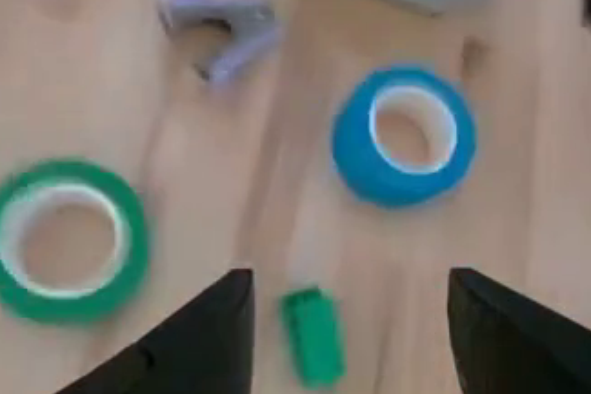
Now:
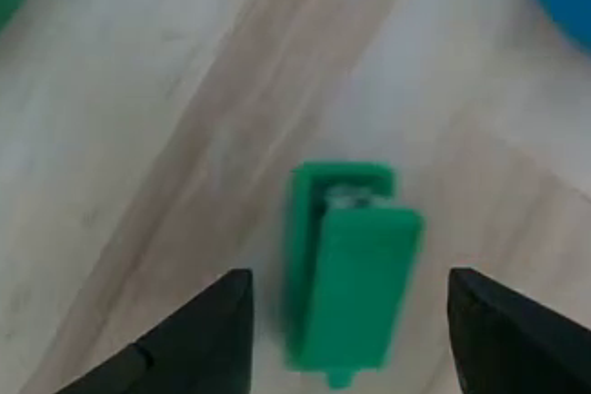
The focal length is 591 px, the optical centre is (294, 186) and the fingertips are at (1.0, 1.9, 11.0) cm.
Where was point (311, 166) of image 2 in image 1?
[286, 294]
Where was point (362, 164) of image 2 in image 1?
[306, 284]
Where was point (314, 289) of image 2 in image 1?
[300, 344]
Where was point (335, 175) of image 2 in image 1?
[296, 293]
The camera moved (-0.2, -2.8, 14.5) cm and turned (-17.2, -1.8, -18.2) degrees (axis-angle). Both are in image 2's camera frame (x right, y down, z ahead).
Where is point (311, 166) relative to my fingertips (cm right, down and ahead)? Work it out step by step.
Match in image 1: (286, 294)
Lens distortion: small
Without the rotation = (286, 294) rotated by (17.2, 1.8, 18.2) degrees = (299, 113)
Shift in y = 113 - 166 = -53 px
Pixels from centre = 113 - 186 = -73 px
Depth = (focal length × move down - pixels from centre × move ahead) / shift = (591 × (-2.8) - (-73) × 14.5) / (-53) = (-1654.8 - (-1058.5)) / (-53) = -596.3 / (-53) = 11.3 cm
Right of the camera = (x - centre x) × depth / focal length = (311 - 294) × 11.3 / 591 = 0.3 cm
Down from the camera = (y - centre y) × depth / focal length = (166 - 186) × 11.3 / 591 = -0.4 cm
Offset = (right, down, depth) - fingertips = (0.3, -0.4, 11.3) - (1.0, 1.9, 11.0) = (-0.7, -2.3, 0.3) cm
Is that point where the fingertips would close? no
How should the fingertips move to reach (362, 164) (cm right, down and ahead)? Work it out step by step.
Match in image 1: (306, 284)
Lens distortion: small
Without the rotation = (306, 284) rotated by (17.2, 1.8, 18.2) degrees = (321, 110)
Shift in y = 110 - 164 = -54 px
Pixels from centre = 110 - 186 = -76 px
Depth = (focal length × move down - pixels from centre × move ahead) / shift = (591 × (-2.8) - (-76) × 14.5) / (-54) = (-1654.8 - (-1102)) / (-54) = -552.8 / (-54) = 10.2 cm
Right of the camera = (x - centre x) × depth / focal length = (362 - 294) × 10.2 / 591 = 1.2 cm
Down from the camera = (y - centre y) × depth / focal length = (164 - 186) × 10.2 / 591 = -0.4 cm
Offset = (right, down, depth) - fingertips = (1.2, -0.4, 10.2) - (1.0, 1.9, 11.0) = (0.2, -2.3, -0.8) cm
Is that point where the fingertips would close? no
